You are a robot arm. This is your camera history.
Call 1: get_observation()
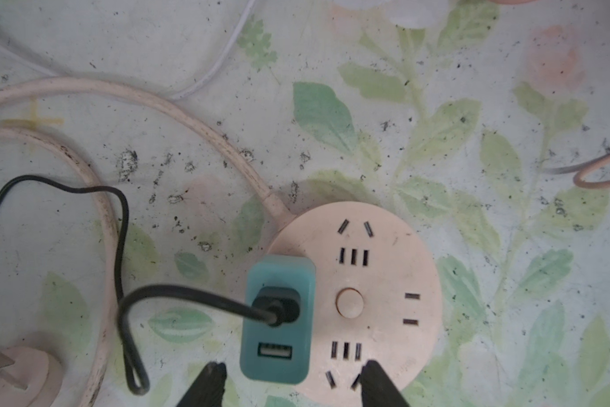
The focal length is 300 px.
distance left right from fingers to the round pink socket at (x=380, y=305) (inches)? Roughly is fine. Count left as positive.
-2
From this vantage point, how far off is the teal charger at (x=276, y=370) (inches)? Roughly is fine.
4
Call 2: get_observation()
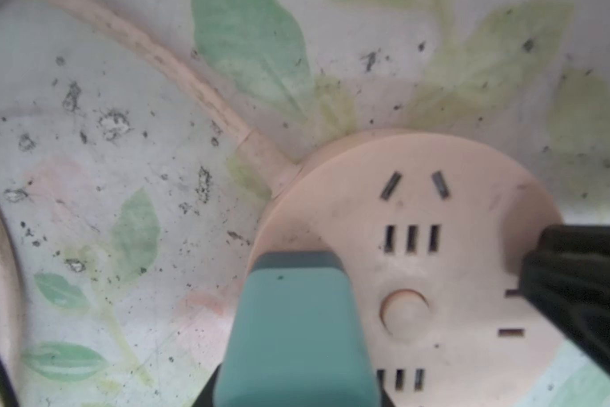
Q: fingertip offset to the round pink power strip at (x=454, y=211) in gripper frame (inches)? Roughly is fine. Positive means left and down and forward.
-2, -2, 1
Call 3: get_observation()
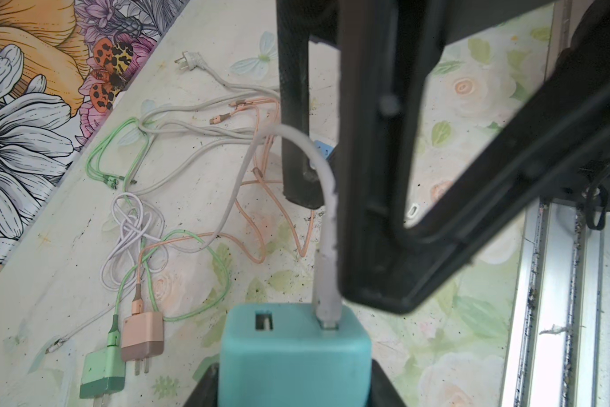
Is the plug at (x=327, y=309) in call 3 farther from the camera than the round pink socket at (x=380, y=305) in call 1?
No
